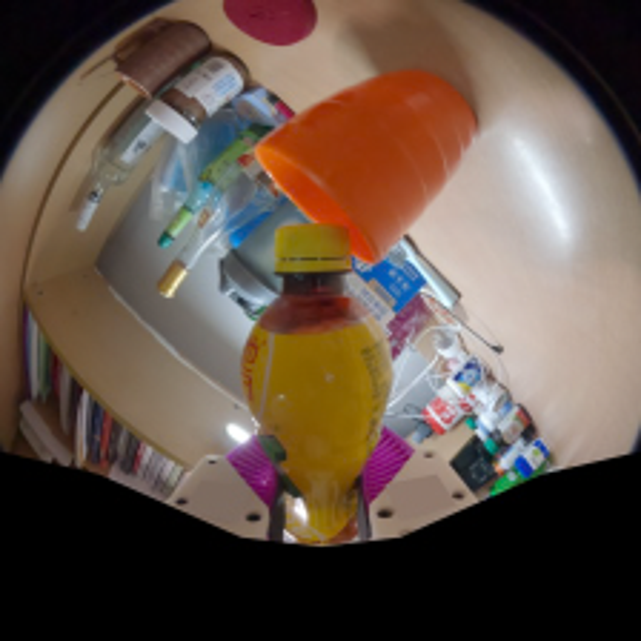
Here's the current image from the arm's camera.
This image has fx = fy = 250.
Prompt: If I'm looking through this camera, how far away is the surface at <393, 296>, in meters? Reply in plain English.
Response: Measured from the camera, the surface at <393, 296> is 0.373 meters away.

